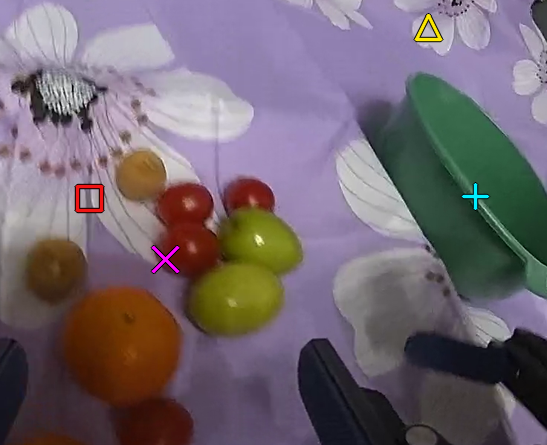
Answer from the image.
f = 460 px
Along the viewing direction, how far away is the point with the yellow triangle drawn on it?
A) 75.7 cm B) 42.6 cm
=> A)
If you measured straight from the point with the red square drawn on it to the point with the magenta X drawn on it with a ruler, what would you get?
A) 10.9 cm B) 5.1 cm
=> B)
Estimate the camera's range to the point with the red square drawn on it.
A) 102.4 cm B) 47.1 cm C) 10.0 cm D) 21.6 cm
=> D)
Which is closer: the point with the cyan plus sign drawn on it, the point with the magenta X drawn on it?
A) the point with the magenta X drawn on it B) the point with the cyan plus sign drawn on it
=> A)
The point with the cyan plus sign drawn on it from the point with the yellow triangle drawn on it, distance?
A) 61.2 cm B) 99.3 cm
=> A)
